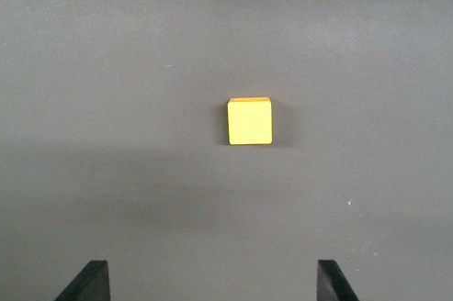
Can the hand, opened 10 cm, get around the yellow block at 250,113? Yes.
